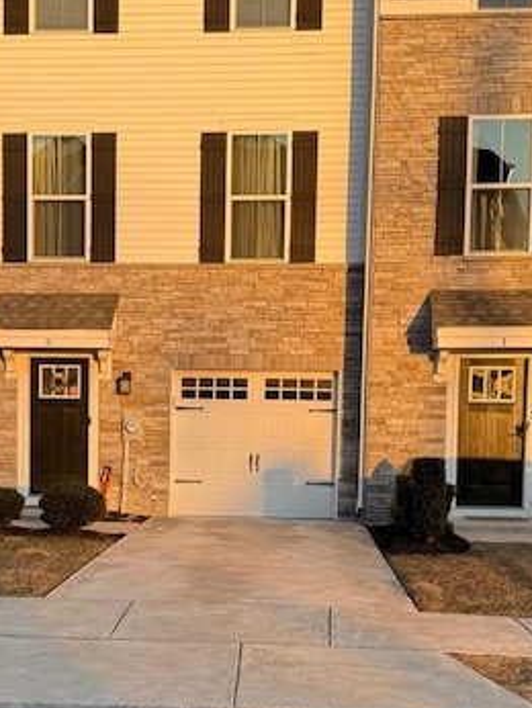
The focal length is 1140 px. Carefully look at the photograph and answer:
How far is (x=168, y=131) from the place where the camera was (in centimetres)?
1752

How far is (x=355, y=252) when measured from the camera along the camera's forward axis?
1731cm

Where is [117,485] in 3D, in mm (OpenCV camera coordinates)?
(-2267, 2020, 17243)

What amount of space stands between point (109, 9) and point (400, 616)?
11312 mm

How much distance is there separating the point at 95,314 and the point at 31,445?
90.3 inches

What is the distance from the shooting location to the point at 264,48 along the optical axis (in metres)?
17.5

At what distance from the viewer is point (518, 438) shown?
17.1 metres

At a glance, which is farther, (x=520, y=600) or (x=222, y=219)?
(x=222, y=219)

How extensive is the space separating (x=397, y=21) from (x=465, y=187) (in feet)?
8.42

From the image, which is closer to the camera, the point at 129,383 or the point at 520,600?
the point at 520,600

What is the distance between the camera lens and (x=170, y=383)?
17352 millimetres

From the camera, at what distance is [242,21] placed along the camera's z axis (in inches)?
694

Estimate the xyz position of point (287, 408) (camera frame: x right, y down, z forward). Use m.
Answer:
(0.31, 0.84, 17.40)

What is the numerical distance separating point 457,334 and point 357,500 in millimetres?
2882

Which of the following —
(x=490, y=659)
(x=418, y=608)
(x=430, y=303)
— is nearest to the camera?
(x=490, y=659)

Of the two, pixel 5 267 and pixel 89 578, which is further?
pixel 5 267

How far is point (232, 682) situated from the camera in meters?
7.38

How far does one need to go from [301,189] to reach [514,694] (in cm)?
1108

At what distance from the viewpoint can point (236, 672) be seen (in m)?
7.67

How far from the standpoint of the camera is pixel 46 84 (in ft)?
57.9

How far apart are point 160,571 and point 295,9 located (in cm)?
937

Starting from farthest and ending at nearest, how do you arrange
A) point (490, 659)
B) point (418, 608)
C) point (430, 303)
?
point (430, 303), point (418, 608), point (490, 659)

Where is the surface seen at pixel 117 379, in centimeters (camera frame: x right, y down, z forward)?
(-225, 40, 1725)
